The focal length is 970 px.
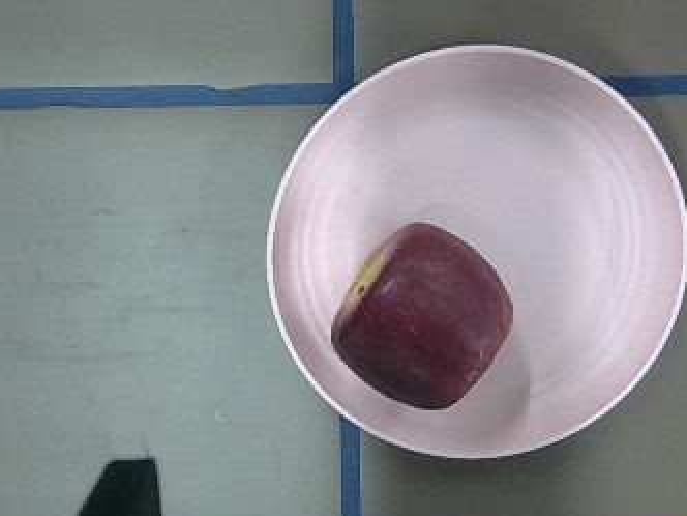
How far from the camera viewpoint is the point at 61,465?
50.3 cm

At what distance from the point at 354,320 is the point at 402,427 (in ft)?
0.282

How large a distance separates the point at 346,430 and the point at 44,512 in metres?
0.163

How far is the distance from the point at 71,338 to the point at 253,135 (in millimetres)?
137

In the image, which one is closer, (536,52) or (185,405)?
(536,52)

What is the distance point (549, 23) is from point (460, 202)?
0.306 ft

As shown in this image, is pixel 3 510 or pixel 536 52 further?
pixel 3 510

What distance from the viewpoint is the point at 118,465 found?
0.464 ft

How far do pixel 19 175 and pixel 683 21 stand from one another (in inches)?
12.70

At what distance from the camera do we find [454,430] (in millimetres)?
478

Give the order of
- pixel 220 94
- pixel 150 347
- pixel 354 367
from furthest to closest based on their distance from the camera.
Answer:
1. pixel 150 347
2. pixel 220 94
3. pixel 354 367

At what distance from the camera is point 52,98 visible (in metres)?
0.458

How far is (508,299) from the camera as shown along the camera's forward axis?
0.429 m

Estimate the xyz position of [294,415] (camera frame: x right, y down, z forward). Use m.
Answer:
(-0.025, 0.080, 0.496)

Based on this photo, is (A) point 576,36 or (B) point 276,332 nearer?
(A) point 576,36

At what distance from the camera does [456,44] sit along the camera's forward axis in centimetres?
45.1

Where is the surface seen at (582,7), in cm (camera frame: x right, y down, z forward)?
(11.1, -11.7, 44.6)

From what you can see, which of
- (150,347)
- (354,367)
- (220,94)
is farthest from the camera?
(150,347)

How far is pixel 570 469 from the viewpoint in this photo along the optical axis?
50.2 centimetres

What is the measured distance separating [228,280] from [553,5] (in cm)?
20.4

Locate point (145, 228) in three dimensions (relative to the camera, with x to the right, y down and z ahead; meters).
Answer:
(-0.096, -0.014, 0.473)

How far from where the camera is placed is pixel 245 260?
0.477m

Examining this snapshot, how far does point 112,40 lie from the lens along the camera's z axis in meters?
0.452
